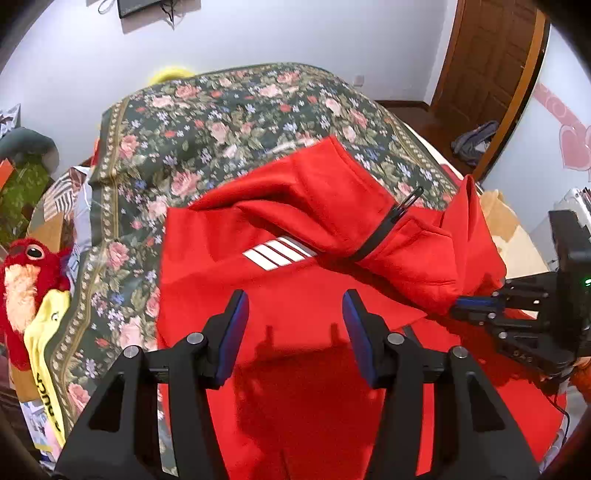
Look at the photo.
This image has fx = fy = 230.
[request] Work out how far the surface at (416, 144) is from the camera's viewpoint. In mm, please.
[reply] The camera is 431 mm from the surface at (416, 144).
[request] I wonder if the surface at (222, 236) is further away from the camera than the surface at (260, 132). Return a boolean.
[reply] false
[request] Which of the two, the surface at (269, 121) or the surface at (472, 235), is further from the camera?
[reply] The surface at (269, 121) is the farther one.
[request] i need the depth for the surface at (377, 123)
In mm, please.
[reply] It's roughly 450 mm from the lens.
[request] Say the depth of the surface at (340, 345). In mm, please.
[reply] About 188 mm from the camera.
